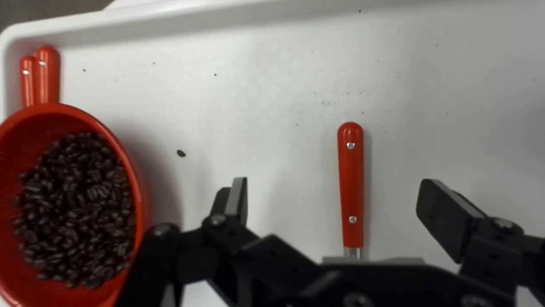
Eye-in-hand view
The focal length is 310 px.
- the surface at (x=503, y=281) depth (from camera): 83 millimetres
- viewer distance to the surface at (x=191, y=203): 258 millimetres
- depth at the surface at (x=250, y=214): 244 millimetres
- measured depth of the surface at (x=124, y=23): 247 millimetres
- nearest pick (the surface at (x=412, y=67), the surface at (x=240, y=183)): the surface at (x=240, y=183)
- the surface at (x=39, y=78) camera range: 285 millimetres
